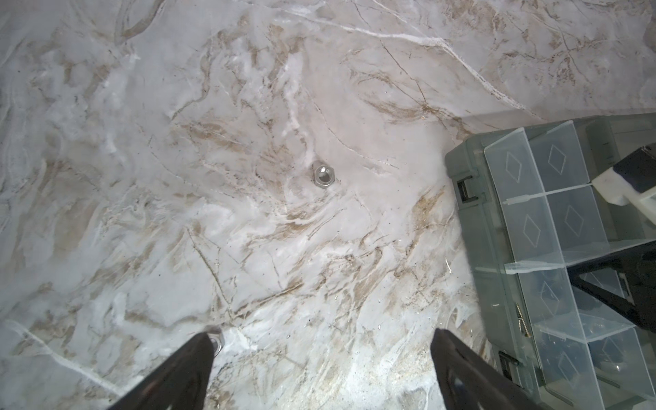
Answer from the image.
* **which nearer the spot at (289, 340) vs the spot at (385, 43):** the spot at (289, 340)
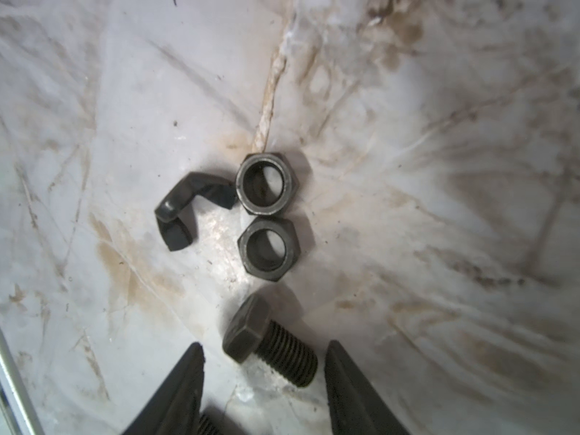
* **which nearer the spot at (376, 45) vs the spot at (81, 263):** the spot at (376, 45)
